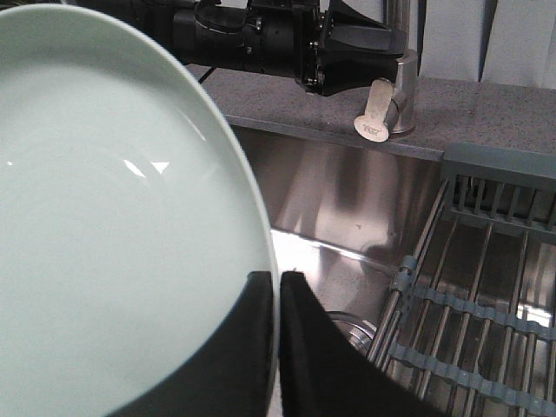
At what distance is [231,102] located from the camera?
64.3cm

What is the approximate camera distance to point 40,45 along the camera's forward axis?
15.1 centimetres

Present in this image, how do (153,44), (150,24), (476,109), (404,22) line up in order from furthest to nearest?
(476,109)
(404,22)
(150,24)
(153,44)

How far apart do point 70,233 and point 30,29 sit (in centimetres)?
7.0

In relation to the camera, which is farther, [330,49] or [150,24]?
[150,24]

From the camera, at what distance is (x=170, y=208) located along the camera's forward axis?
147mm

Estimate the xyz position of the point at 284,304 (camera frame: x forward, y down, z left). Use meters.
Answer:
(0.097, 0.024, -0.002)

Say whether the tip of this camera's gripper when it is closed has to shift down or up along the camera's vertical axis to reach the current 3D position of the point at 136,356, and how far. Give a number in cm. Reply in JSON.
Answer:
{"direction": "down", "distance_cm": 2.3}

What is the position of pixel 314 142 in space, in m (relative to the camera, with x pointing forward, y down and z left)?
(0.561, -0.072, -0.048)

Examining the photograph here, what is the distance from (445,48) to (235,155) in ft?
1.747

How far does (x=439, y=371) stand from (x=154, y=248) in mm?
297

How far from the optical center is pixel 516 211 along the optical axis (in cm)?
46.4

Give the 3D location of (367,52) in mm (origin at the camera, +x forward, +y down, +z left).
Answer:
(367, -123, -77)

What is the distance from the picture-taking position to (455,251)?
1.568ft

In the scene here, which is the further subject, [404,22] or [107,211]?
[404,22]

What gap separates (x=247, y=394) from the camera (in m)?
0.063

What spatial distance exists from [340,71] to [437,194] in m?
0.209

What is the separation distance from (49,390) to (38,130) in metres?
0.092

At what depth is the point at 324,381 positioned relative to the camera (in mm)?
68

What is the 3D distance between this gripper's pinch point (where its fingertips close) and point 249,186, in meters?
0.037

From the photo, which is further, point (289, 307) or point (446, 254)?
point (446, 254)

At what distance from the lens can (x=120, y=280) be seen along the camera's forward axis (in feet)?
0.488

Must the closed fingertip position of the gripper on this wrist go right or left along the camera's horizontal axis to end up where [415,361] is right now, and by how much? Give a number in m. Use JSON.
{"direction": "right", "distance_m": 0.115}

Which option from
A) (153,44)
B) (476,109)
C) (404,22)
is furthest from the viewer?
(476,109)

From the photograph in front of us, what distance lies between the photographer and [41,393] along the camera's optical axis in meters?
0.147

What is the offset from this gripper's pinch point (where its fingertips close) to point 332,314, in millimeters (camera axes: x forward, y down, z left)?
(458, 127, -74)

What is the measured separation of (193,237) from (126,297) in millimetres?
31
